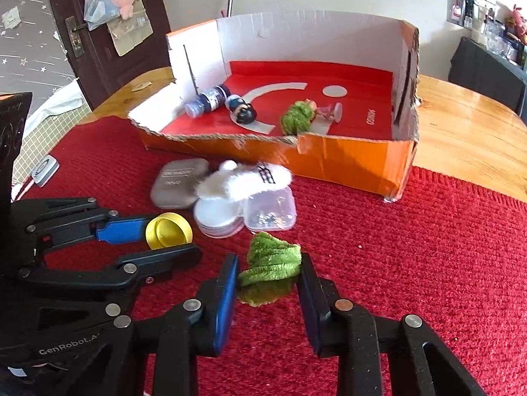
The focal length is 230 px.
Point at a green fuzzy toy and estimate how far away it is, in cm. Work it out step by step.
Position in the image: (275, 260)
Edge pixels: (257, 306), (281, 239)
Apparent size = sqrt((281 - 257)^2 + (306 - 239)^2) = 71 px
Physical size: about 3.5 cm
Distance from the camera = focal length * physical size / apparent size = 230 * 3.5 / 71 = 11.3 cm
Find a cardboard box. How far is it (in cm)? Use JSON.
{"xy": [281, 58], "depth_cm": 29.9}
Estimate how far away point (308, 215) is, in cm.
16.0
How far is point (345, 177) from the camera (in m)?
0.16
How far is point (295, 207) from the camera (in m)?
0.17
